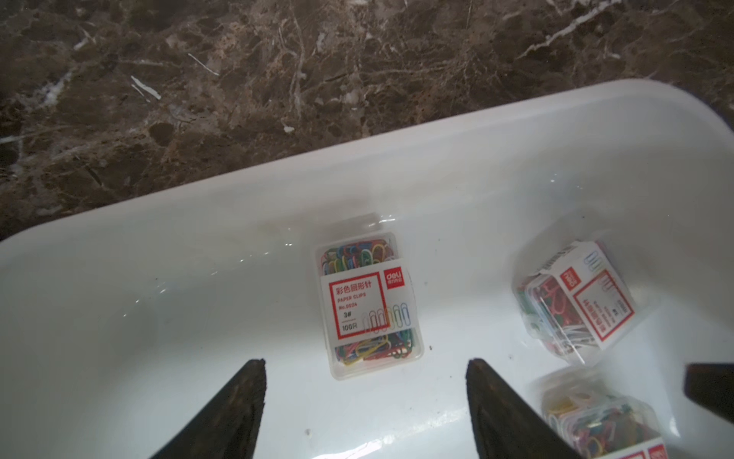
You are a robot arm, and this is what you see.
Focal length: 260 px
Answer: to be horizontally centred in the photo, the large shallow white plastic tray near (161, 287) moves right.
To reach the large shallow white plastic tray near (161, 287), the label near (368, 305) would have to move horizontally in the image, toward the left.
